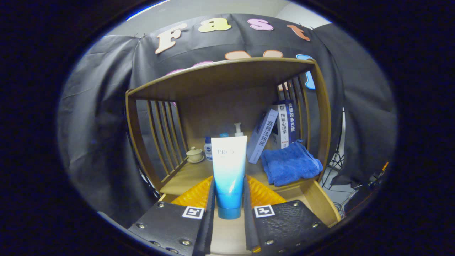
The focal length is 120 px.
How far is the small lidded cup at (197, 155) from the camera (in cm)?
56.7
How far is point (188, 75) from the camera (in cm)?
25.5
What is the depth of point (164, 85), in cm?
27.6
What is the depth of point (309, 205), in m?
0.247
